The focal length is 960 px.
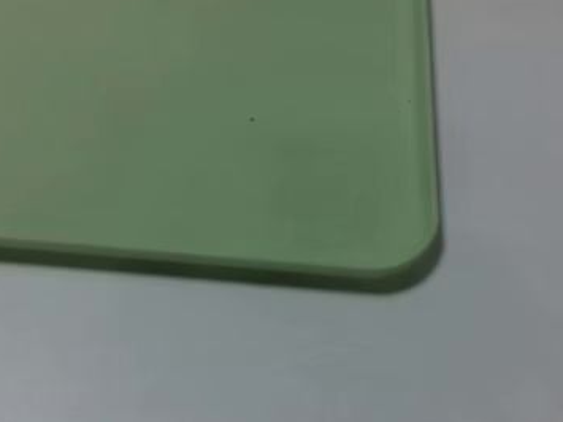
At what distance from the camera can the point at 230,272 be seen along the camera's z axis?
0.393 m

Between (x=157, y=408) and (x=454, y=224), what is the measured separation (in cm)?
15.0

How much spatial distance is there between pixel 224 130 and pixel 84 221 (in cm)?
7.5

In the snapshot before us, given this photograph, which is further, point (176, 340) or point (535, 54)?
point (535, 54)

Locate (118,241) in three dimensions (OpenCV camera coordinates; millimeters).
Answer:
(-67, 13, 394)

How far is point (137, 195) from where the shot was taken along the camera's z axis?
0.407 metres

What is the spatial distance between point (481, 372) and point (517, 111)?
5.41 inches

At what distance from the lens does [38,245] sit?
386mm

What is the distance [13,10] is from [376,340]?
0.763 ft

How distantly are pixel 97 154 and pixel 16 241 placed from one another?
0.056 metres

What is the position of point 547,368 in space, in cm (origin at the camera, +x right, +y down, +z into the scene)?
(10.5, 6.2, 38.1)

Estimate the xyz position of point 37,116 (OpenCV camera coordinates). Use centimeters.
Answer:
(-10.7, -4.1, 42.7)

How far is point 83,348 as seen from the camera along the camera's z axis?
1.208 ft

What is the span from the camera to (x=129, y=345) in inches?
14.60

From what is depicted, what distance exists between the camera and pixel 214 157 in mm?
421

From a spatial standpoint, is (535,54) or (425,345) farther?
(535,54)

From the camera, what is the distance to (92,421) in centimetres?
35.2

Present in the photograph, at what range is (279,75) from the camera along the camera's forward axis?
451mm

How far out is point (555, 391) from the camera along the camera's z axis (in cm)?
37.6

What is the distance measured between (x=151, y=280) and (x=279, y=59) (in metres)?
0.131
